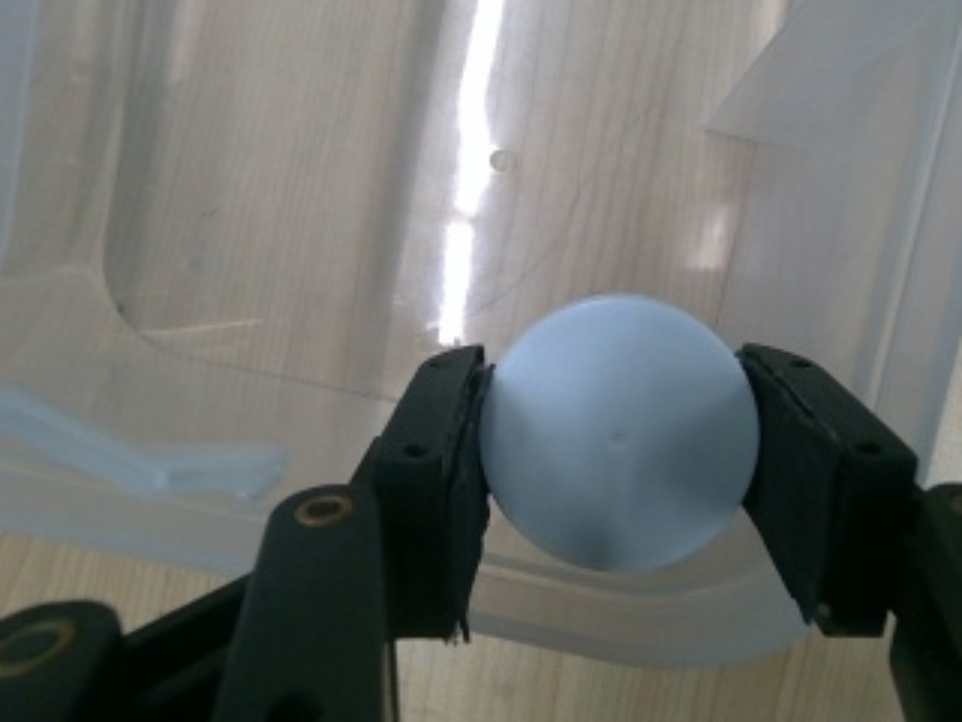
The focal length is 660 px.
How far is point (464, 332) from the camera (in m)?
0.185
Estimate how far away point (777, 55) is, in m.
0.175
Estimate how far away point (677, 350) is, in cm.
8.6
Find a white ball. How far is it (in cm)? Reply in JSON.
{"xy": [620, 419], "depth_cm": 8.5}
